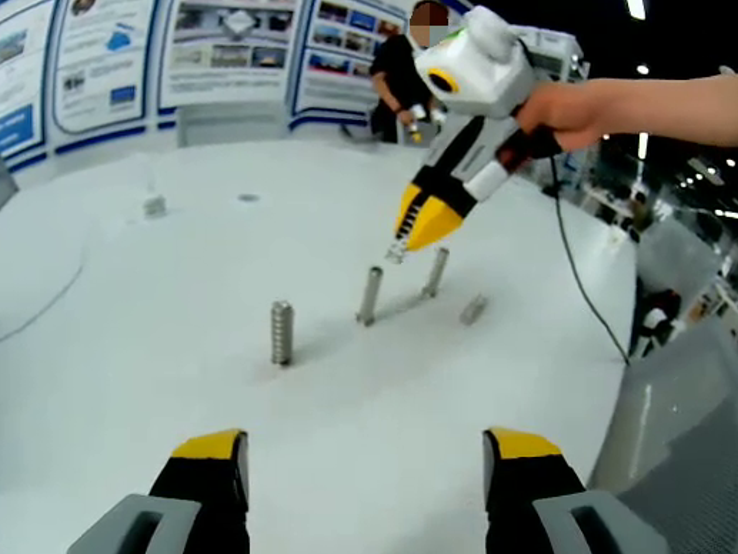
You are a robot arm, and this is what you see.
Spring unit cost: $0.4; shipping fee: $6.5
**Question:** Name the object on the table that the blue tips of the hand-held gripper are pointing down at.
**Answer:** The gripper's tips are yellow, not blue.

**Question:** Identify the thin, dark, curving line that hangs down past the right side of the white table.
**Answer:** A black cable

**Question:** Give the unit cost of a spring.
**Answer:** The unit cost of a spring is $0.4.

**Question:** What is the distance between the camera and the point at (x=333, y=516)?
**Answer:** Roughly 134 mm.

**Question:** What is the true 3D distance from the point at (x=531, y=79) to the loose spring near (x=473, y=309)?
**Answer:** I'd say 236 mm.

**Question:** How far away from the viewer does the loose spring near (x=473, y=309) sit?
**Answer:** It's about 315 mm away.

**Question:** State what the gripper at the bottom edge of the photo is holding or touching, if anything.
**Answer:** The gripper at the bottom edge is open and isn't holding anything.

